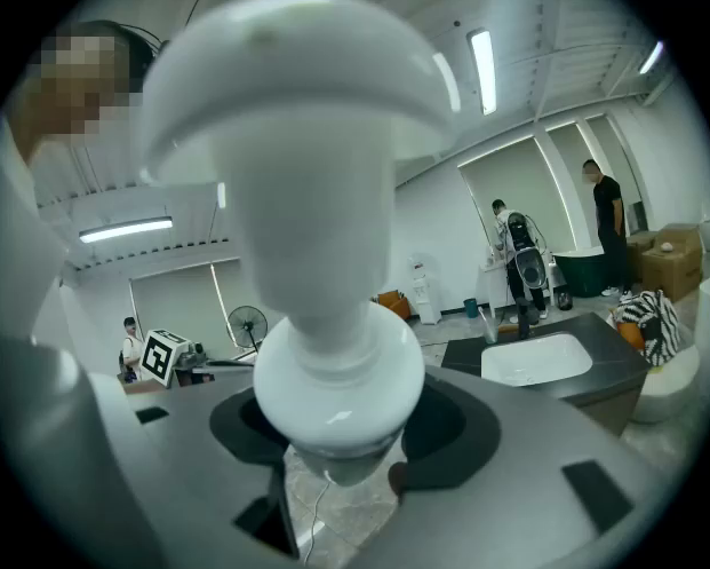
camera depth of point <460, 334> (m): 2.20
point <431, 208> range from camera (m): 2.86
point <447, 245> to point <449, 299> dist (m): 0.99
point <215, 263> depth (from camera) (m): 3.12
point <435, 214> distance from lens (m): 2.85
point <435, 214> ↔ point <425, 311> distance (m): 1.78
